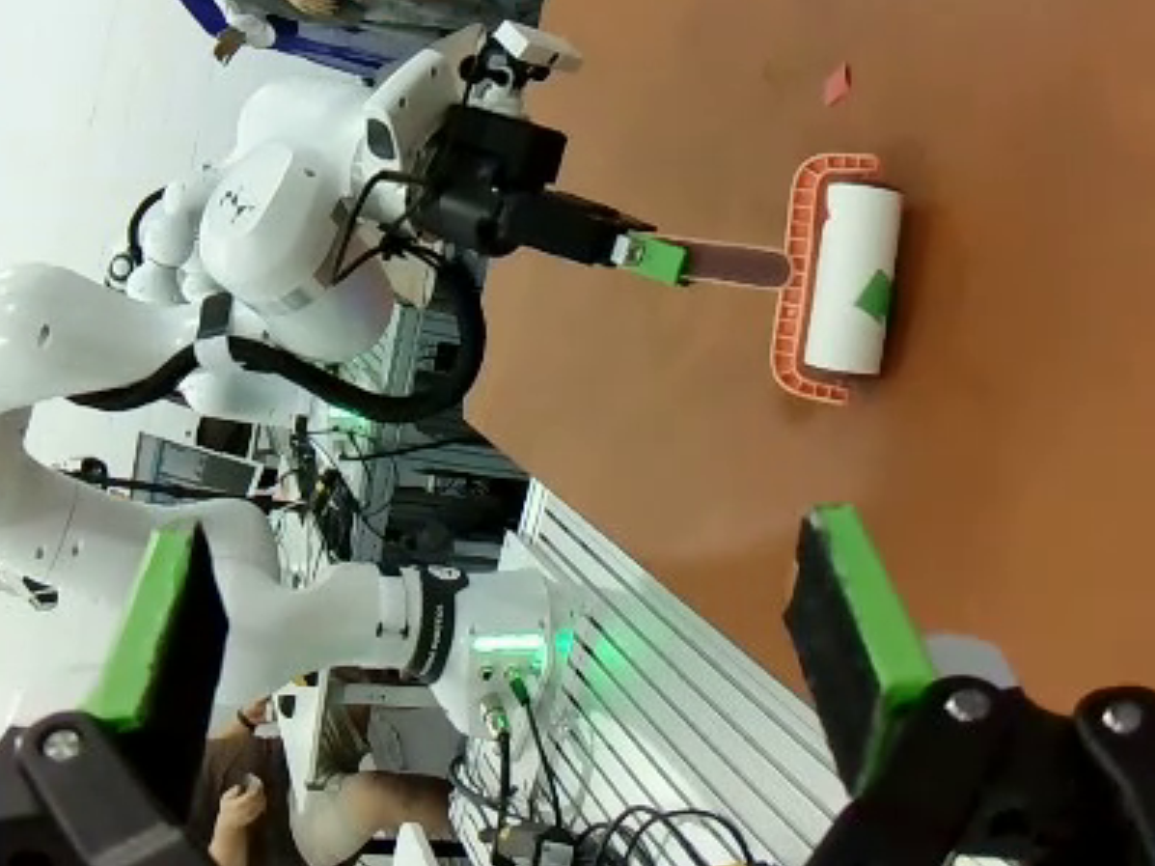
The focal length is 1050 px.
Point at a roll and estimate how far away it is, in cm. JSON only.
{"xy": [852, 282], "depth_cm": 55.3}
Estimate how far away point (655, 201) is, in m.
0.955
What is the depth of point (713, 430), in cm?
76.6
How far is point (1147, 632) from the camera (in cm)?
36.5
